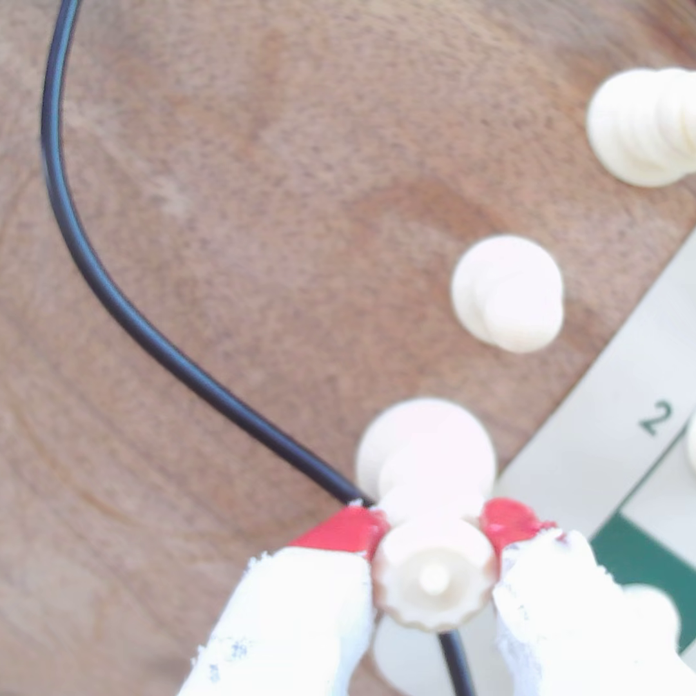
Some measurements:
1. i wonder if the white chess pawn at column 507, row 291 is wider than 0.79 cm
yes
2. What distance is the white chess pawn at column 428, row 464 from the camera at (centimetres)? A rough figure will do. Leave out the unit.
13
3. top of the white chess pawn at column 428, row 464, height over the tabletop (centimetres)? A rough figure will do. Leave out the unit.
4
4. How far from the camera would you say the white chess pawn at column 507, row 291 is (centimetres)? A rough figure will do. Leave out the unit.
12
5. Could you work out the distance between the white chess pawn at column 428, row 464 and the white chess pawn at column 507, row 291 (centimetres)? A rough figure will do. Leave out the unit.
3
